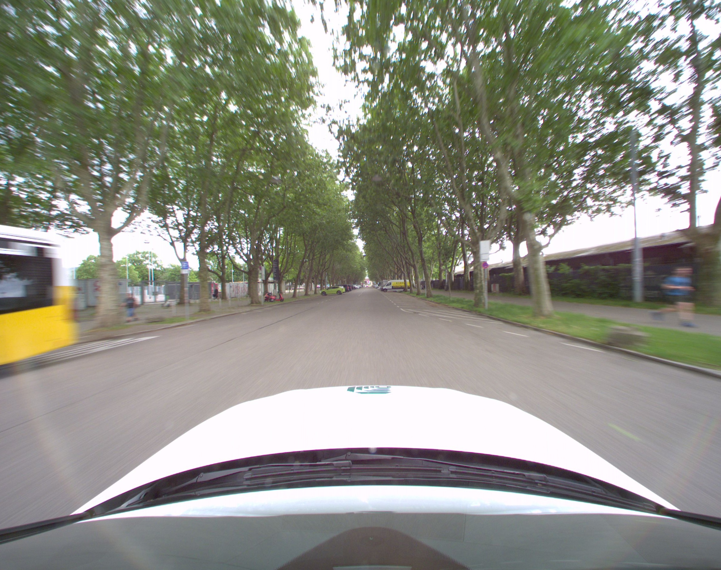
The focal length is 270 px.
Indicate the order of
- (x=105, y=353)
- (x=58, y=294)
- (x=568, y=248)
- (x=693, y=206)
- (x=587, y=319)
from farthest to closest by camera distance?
(x=568, y=248)
(x=693, y=206)
(x=587, y=319)
(x=105, y=353)
(x=58, y=294)

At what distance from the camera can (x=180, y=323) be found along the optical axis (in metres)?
13.5

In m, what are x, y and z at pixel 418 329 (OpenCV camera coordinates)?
(1.81, 1.56, 9.16)

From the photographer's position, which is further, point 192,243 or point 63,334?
point 192,243

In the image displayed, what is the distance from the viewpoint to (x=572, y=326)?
890 centimetres

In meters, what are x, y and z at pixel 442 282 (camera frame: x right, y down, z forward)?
(15.40, -0.23, 54.08)

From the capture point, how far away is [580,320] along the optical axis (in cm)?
969

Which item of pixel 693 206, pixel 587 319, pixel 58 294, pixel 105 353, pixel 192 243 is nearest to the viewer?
pixel 58 294

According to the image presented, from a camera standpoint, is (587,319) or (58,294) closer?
(58,294)

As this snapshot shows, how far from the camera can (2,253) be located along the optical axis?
537 cm

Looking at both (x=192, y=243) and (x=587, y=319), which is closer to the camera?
(x=587, y=319)

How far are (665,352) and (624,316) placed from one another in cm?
656

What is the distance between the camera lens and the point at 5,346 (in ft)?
17.4

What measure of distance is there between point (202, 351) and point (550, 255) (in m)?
38.5

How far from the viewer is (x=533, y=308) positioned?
11.4m

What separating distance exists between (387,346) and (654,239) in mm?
26212

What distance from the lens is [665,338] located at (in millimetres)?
6456

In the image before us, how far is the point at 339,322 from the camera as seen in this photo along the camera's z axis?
11302mm

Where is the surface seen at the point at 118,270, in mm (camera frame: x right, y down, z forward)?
(-11126, -595, 12156)

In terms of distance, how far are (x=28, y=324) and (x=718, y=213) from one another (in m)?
22.3

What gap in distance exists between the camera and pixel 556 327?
9.01m

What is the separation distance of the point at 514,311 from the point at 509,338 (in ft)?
19.6

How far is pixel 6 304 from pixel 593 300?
929 inches
